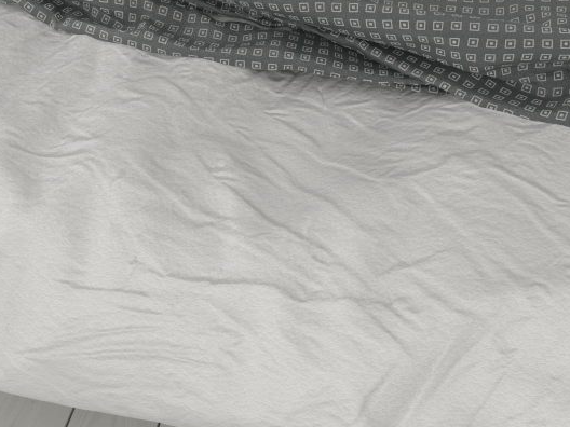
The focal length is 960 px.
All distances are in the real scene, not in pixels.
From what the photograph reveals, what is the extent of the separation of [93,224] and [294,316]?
0.27m

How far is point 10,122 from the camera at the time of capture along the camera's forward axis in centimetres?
124

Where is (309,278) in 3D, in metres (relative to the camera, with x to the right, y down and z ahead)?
(0.03, 0.08, 1.13)

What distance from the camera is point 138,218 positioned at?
3.79 feet

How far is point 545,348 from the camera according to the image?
1.11m

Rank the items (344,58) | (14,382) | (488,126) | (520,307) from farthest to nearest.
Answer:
1. (344,58)
2. (488,126)
3. (14,382)
4. (520,307)

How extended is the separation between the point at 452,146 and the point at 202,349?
41 centimetres

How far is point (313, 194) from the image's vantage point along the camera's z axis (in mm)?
1191

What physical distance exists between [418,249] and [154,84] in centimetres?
42

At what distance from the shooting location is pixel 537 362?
111cm

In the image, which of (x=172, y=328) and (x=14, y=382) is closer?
(x=172, y=328)

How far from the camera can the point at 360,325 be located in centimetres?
109

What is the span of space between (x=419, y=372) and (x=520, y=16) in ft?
1.82

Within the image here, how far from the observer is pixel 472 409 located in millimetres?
1113

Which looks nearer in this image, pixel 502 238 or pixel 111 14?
pixel 502 238

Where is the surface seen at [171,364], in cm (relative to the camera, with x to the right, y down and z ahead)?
(-13, 18, 112)

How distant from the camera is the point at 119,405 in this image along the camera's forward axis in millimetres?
1160

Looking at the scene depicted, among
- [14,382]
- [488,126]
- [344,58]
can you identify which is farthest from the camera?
[344,58]

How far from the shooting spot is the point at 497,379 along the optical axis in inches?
43.7

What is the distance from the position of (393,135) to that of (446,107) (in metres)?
0.09

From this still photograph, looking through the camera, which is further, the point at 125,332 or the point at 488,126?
the point at 488,126

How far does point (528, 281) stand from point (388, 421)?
226 millimetres

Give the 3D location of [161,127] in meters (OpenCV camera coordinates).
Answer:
(-0.16, -0.11, 1.24)
